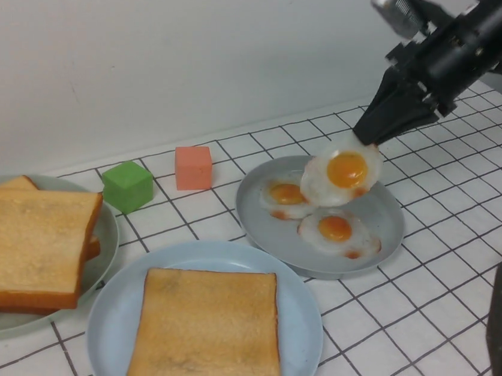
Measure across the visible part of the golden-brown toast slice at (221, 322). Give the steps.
True size ≈ 11.1 cm
Endpoints: (140, 322), (277, 322)
Size in the image = 277 - 140 = 137 px
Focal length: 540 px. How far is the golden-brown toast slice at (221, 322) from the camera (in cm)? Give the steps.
Depth = focal length · true size / size in the image = 540 · 11.1 / 137 = 43.8 cm
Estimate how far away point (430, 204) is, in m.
0.682
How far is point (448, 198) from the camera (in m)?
0.702
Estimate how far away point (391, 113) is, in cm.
49.7
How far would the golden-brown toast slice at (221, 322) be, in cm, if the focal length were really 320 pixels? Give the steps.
Depth = focal length · true size / size in the image = 320 · 11.1 / 137 = 25.9 cm
